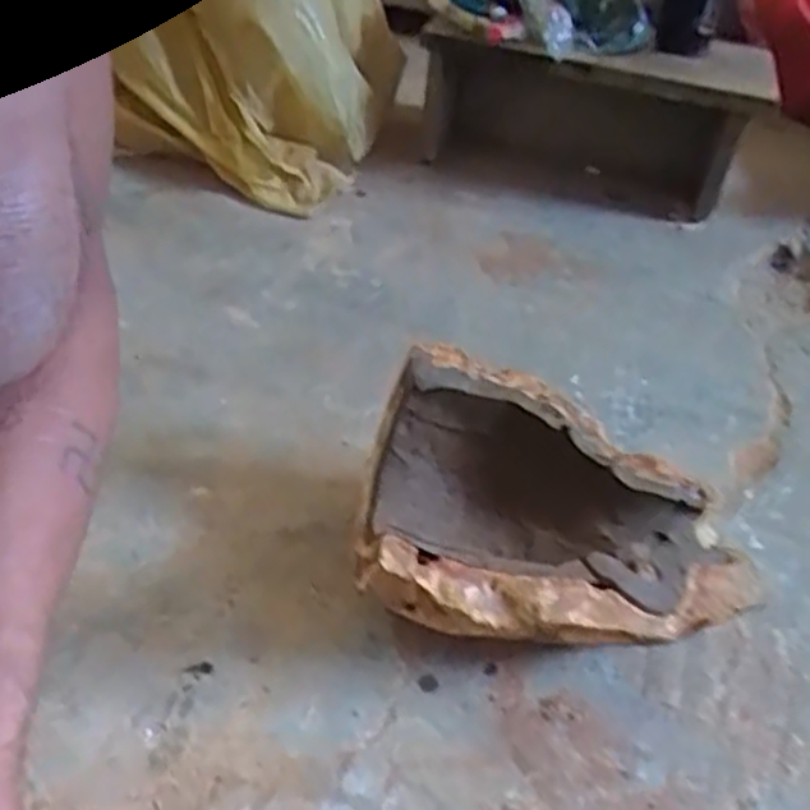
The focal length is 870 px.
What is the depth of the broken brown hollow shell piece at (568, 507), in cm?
54.3
